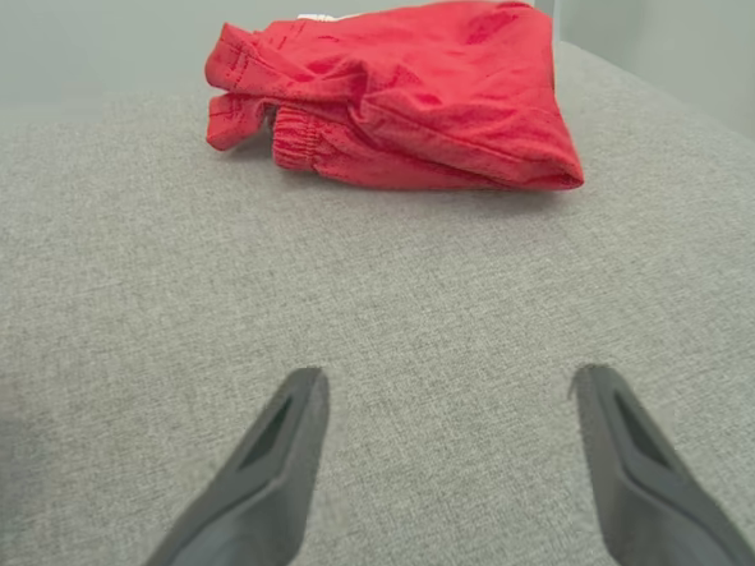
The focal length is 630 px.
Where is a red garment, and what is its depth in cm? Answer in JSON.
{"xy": [409, 90], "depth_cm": 23.9}
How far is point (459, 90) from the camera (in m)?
0.259
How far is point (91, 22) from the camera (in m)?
0.586
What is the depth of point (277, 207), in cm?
26.0
